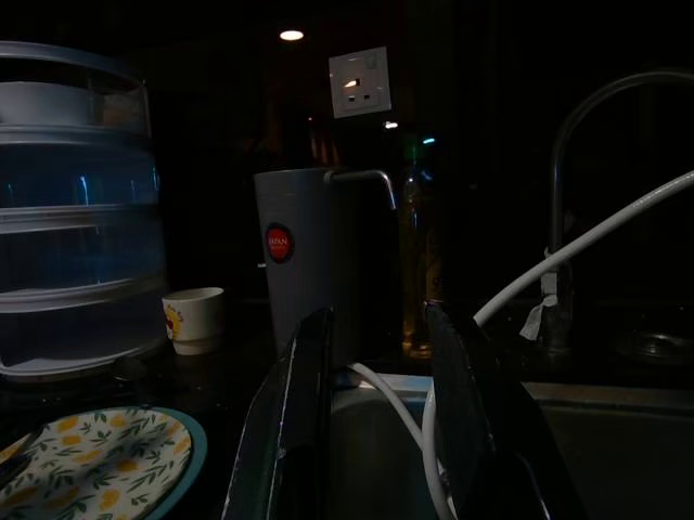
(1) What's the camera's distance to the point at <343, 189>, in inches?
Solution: roughly 19.6 inches
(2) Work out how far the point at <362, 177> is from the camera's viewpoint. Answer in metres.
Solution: roughly 0.445 metres
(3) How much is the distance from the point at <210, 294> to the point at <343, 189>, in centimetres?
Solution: roughly 28.5 centimetres
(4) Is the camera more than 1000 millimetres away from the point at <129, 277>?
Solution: no
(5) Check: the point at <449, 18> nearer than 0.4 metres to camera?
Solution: no
